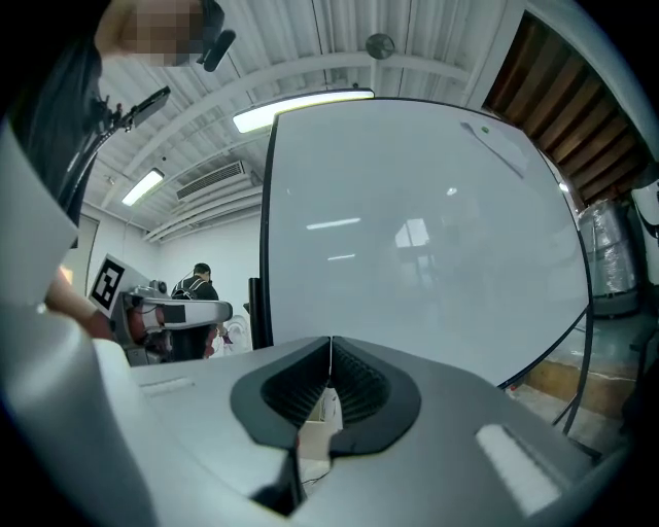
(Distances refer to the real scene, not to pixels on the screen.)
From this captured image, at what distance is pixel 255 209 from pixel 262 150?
1.072 m

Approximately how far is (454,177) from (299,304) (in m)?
0.464

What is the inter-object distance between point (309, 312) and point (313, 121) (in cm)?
53.4

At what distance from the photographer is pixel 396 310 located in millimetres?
259

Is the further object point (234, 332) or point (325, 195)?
point (234, 332)

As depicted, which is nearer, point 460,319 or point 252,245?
point 460,319

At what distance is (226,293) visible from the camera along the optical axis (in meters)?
2.376

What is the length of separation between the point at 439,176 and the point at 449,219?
118 millimetres

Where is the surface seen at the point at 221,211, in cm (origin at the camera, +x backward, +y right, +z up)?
(-226.0, -187.5, 84.3)

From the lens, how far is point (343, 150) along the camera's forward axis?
1.124ft

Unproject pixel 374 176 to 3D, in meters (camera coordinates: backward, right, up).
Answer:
(-0.318, 0.095, 0.190)

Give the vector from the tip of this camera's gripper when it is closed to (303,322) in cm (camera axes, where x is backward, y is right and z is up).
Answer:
(-16.1, -4.5, -5.9)

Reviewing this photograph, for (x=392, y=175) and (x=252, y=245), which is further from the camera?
(x=252, y=245)

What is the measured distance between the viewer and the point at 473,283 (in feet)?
0.818

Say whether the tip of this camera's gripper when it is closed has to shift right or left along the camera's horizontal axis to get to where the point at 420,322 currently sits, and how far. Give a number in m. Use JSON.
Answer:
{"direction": "right", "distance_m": 0.169}

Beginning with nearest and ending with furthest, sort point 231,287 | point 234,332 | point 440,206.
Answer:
point 440,206
point 234,332
point 231,287

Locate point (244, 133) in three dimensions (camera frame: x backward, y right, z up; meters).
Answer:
(-1.411, -1.053, 1.542)

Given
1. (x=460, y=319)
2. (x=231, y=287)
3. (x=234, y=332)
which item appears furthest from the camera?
(x=231, y=287)

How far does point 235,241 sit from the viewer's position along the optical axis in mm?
2538

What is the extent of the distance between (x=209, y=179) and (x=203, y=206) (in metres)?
0.609

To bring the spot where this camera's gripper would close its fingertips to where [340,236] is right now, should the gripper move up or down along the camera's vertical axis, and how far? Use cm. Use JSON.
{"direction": "up", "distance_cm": 10.1}

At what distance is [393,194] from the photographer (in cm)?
30.4

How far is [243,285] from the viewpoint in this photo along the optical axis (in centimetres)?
237.4

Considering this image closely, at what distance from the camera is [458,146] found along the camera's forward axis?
1.040 feet

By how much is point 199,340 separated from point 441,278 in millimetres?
397

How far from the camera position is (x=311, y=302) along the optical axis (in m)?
0.274

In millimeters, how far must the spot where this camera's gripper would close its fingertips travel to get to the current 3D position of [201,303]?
145
